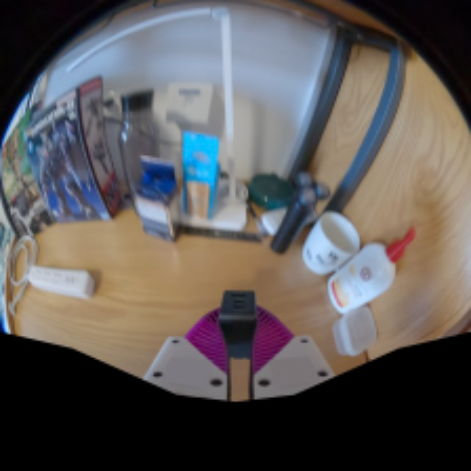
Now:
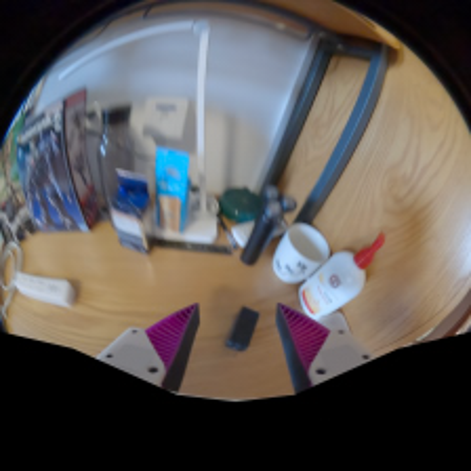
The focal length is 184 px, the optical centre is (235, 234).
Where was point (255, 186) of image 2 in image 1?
[284, 171]
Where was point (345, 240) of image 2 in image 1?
[377, 231]
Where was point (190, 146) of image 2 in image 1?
[217, 130]
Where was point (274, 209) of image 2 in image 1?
[308, 196]
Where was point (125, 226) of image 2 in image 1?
[150, 213]
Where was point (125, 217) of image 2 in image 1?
[150, 204]
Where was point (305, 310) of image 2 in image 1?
[334, 303]
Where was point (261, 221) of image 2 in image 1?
[294, 209]
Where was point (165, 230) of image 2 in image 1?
[192, 217]
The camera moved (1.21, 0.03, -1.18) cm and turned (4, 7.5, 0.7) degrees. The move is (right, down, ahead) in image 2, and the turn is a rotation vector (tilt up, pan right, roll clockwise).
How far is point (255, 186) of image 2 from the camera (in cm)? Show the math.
Same point in image 1: (284, 171)
Lens distortion: small
With the camera's turn undone = (284, 171) rotated by (-4, -7.5, -0.7) degrees = (258, 186)
Disparity in x = 258 - 255 = 3 px, too small to triangulate
Estimated depth ≈ 54.0 cm
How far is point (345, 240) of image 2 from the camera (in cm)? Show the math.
Same point in image 1: (377, 231)
Lens distortion: too large to triangulate
Estimated depth ≈ 30.1 cm
